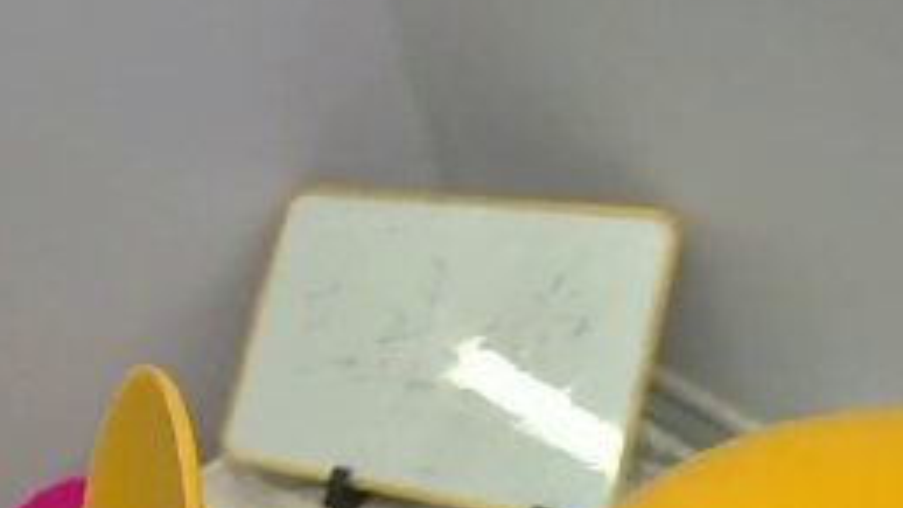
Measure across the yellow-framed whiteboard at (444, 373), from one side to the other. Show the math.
Physical span ≈ 21.2 cm
Edge pixels: (420, 498), (480, 196)
Apparent span = √((480 − 420)² + (498 − 196)²) = 308 px
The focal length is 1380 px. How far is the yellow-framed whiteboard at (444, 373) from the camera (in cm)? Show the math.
Distance = focal length × physical span ÷ apparent span = 1380 × 21.2 ÷ 308 = 95.0 cm
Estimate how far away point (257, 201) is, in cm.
102.1
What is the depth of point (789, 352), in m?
0.844
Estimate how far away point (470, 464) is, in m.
0.896
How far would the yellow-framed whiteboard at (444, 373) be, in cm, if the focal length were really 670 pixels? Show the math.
Distance = focal length × physical span ÷ apparent span = 670 × 21.2 ÷ 308 = 46.1 cm
